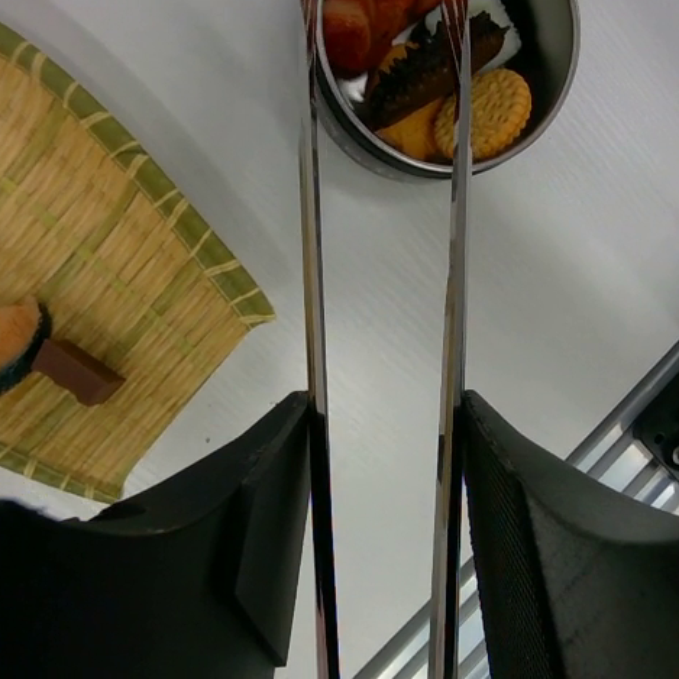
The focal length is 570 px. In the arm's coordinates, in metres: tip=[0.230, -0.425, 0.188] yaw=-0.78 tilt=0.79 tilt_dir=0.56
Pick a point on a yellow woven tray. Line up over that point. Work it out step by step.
Yellow woven tray: at (99, 274)
Going straight down, the gripper lands at: (320, 336)
Error right in the image ≈ -0.108 m
Error up in the image ≈ 0.035 m
Image right, in the arm's axes = (cos(yaw), sin(yaw)) = (cos(-0.78), sin(-0.78)) = (0.711, -0.703)
Image up, in the arm's axes = (-sin(yaw), cos(yaw)) = (0.703, 0.711)
Move = error right × image right + error up × image up = -0.108 × (0.711, -0.703) + 0.035 × (0.703, 0.711) = (-0.052, 0.101) m
Goal = tip + move = (0.230, -0.425) + (-0.052, 0.101) = (0.178, -0.324) m
Length of the move = √((-0.052)² + 0.101²) = 0.114 m
Already lined up (within 0.02 m)? 0.114 ≥ 0.02, so no
